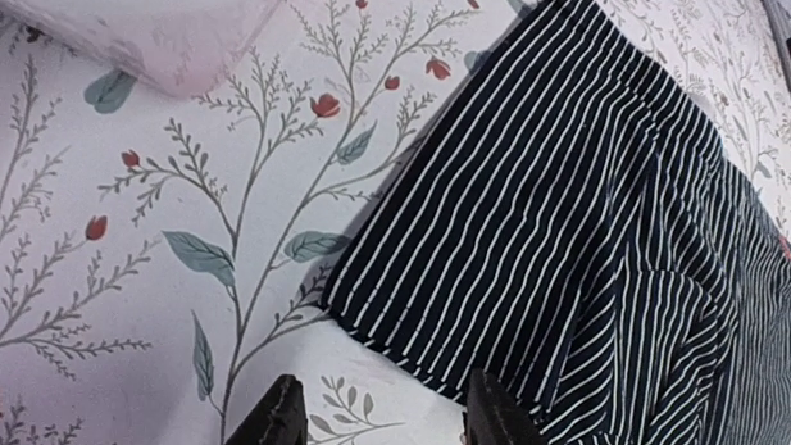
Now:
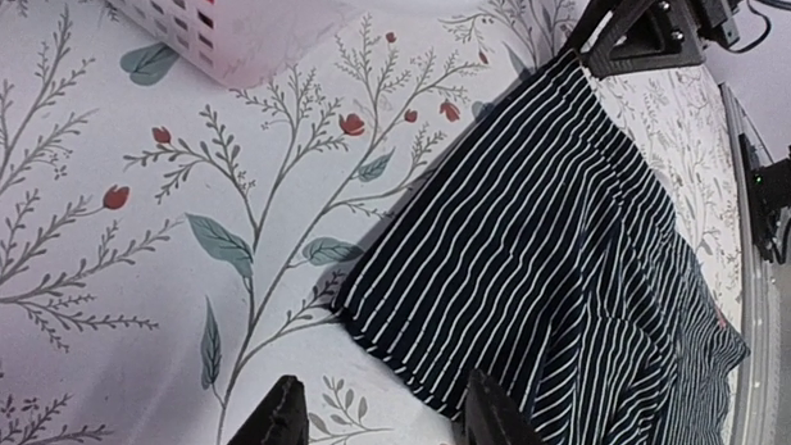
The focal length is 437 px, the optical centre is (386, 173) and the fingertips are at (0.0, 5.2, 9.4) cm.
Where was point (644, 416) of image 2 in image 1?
[702, 374]
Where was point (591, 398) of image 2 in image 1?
[638, 363]
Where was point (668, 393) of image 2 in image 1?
[730, 344]
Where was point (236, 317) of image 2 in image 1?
[224, 327]
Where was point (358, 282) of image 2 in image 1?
[343, 276]
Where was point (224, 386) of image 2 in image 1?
[221, 396]
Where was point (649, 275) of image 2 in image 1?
[697, 214]
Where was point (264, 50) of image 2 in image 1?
[197, 57]
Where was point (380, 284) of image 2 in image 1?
[370, 273]
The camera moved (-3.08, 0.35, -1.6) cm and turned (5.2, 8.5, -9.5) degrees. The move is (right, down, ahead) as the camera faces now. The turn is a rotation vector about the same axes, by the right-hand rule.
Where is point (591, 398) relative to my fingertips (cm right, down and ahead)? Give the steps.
Same point in image 1: (638, 363)
Lens distortion: significant, but it mostly cancels in the depth
With the camera's turn undone = (638, 363) rotated by (-5.2, -8.5, 9.5) degrees = (531, 431)
Parallax in x = 531 - 591 = -60 px
Pixels from centre = 531 - 386 = 145 px
Depth = (focal length · move right - pixels from centre · move ahead) / parallax = (437 · (-3.08) - 145 · (-1.6)) / (-60) = (-1345.96 - (-232)) / (-60) = -1113.96 / (-60) = 18.6 cm
Right of the camera ≈ 10.4 cm
Down from the camera ≈ 11.4 cm
From the fingertips = (right, down, depth) - fingertips = (10.4, 11.4, 18.6) - (0.0, 5.2, 9.4) = (10.4, 6.2, 9.2) cm
Between the fingers? no
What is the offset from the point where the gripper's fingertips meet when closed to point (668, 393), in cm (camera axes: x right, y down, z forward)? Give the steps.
Same point in image 1: (730, 344)
Lens distortion: too large to triangulate
Estimated depth ≈ 20.7 cm
Right of the camera ≈ 17.4 cm
Down from the camera ≈ 13.5 cm
From the fingertips = (right, down, depth) - fingertips = (17.4, 13.5, 20.7) - (0.0, 5.2, 9.4) = (17.4, 8.3, 11.3) cm
Between the fingers? no
